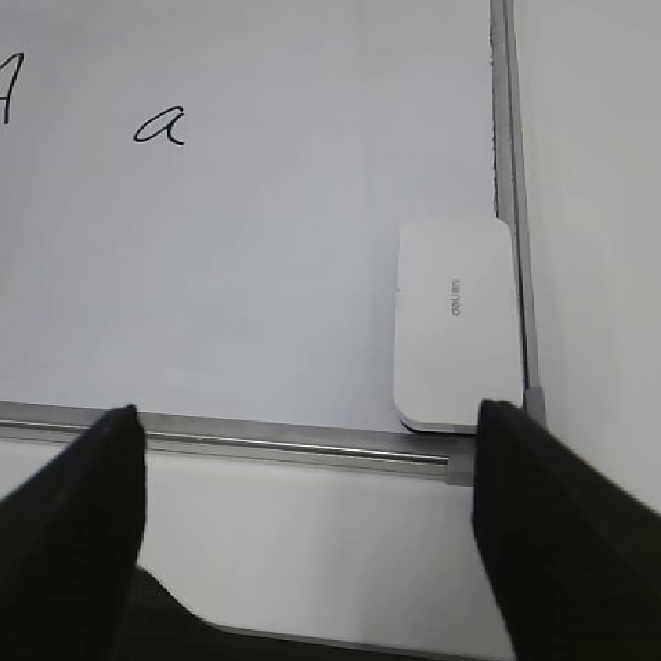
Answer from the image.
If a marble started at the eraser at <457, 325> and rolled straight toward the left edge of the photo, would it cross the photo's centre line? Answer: yes
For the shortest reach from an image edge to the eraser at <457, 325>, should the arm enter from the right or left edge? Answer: right
